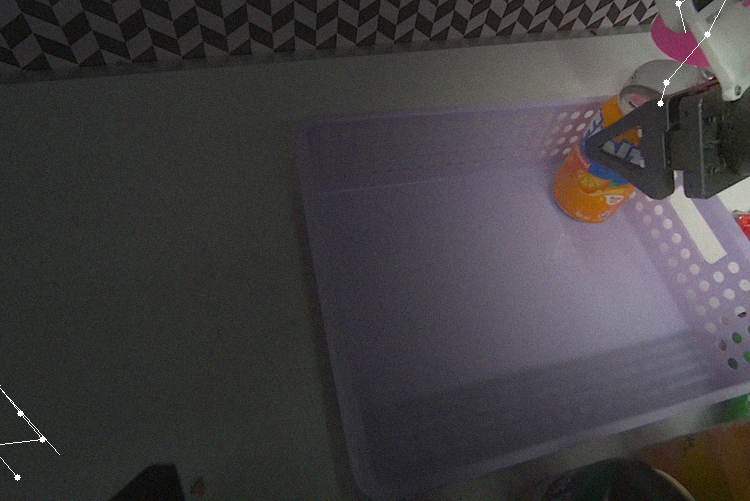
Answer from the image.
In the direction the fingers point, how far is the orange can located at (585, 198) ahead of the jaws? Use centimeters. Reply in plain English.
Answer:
32.7 cm forward.
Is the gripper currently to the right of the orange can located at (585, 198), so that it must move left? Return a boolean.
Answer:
False
